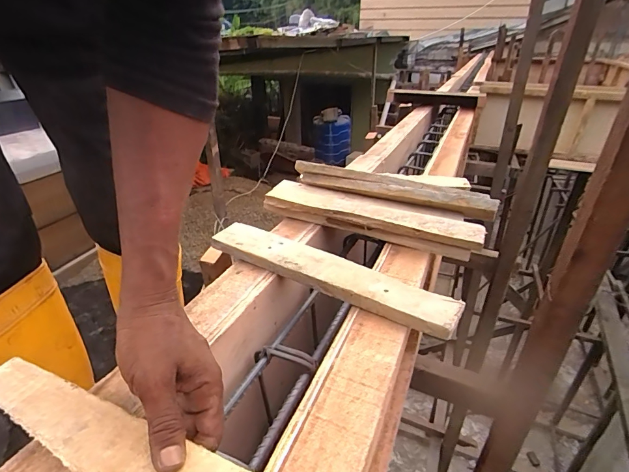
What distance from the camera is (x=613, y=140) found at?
0.474 metres

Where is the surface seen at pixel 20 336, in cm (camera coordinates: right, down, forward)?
(-33.2, 11.4, 41.1)

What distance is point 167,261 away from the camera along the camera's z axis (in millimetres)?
284

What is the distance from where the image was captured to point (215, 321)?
399 mm

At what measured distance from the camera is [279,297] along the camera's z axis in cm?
49.2

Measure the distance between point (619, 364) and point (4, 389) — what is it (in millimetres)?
2812

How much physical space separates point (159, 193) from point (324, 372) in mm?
217

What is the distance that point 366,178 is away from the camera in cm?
64.0

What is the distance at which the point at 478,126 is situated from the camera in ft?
7.196

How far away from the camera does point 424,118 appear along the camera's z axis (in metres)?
1.410

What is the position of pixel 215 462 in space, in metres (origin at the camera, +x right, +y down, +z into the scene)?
(-0.069, 0.157, 0.252)

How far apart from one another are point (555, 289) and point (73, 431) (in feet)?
2.135

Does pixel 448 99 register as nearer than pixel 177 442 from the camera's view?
No

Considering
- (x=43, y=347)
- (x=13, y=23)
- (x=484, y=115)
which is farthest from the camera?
(x=484, y=115)

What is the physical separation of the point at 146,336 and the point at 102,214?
9.69 inches

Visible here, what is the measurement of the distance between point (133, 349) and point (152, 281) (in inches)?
1.92

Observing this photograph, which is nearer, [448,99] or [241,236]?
[241,236]

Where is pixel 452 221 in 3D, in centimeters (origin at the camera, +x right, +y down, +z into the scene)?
(20.2, -2.0, 53.2)

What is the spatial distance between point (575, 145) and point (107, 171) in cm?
219.5

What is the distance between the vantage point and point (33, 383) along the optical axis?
0.304 meters

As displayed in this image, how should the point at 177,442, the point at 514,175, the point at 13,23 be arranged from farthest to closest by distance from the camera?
the point at 514,175 > the point at 13,23 > the point at 177,442

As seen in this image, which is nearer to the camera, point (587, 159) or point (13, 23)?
point (13, 23)

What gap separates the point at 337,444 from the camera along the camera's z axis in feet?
0.927
